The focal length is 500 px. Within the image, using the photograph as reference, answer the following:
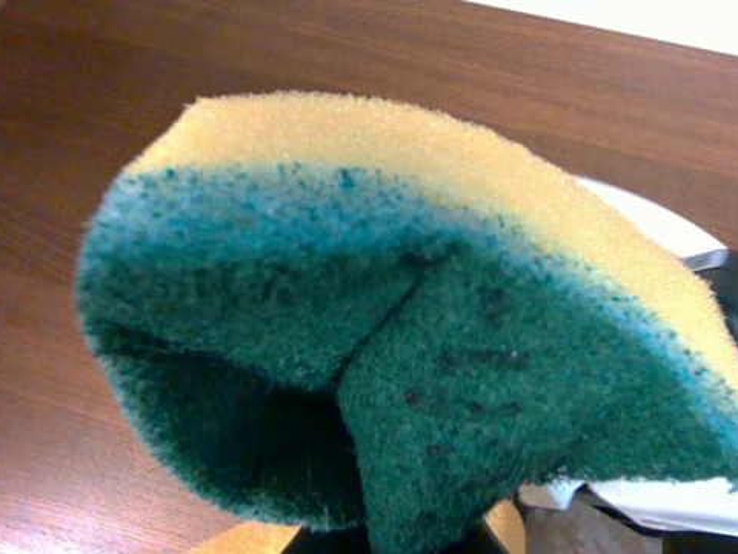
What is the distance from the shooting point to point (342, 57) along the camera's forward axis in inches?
21.38

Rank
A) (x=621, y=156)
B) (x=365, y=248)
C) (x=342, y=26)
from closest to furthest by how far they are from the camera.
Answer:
(x=365, y=248) → (x=621, y=156) → (x=342, y=26)

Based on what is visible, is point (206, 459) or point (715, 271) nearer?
point (206, 459)

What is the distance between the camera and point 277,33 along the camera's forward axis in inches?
22.03

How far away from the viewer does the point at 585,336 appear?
0.175ft

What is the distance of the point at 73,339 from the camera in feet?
1.529

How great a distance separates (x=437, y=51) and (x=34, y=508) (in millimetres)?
568

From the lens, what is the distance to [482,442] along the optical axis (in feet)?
0.211

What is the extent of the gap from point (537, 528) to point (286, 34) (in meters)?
0.547

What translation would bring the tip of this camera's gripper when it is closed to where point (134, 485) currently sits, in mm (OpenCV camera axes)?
(-199, 139, 328)

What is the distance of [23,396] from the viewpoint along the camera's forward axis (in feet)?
1.488

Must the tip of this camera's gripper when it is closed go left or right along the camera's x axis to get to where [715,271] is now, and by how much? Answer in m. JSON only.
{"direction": "right", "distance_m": 0.074}

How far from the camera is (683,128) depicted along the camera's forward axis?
0.485 meters

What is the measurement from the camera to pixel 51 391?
0.453 m

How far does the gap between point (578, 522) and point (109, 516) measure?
0.379 m

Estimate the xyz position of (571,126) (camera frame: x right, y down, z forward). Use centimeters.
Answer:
(20.6, -15.3, 49.6)

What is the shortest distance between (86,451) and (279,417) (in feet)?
1.442

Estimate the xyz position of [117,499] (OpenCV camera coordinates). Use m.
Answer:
(-0.206, 0.183, 0.421)

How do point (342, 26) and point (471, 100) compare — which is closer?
point (471, 100)

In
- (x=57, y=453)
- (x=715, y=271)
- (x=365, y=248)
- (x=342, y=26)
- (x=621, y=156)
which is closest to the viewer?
(x=365, y=248)

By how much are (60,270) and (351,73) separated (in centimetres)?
34.8

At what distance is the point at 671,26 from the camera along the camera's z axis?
0.499 metres

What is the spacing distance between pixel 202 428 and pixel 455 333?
0.039 meters

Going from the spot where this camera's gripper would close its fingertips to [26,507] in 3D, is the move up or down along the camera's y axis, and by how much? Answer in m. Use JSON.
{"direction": "down", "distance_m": 0.155}

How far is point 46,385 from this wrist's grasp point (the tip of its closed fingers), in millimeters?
465

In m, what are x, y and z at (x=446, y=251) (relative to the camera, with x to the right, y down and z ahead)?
(0.008, -0.003, 0.053)

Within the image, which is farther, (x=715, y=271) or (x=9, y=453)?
(x=9, y=453)
